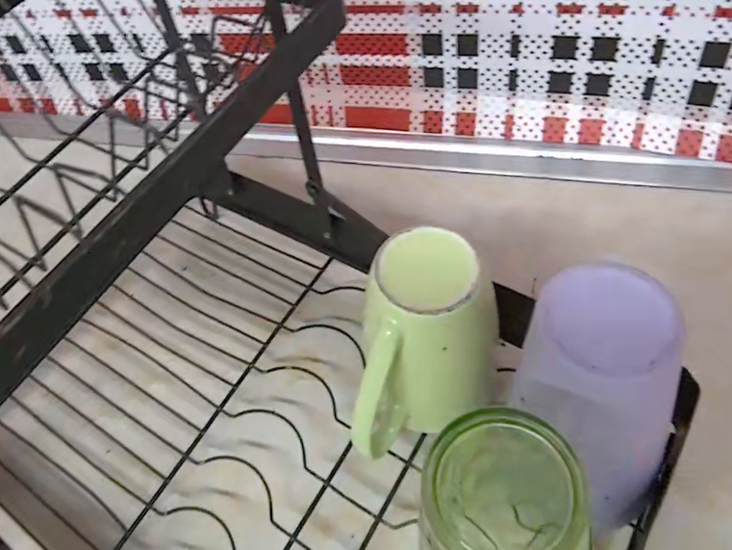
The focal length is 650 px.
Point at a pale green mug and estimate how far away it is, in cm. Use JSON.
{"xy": [428, 333], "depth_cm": 34.0}
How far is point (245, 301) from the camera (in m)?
0.503
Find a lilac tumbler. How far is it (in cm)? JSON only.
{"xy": [601, 382], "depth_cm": 27.3}
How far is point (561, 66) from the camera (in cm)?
55.0
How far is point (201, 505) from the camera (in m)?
0.413
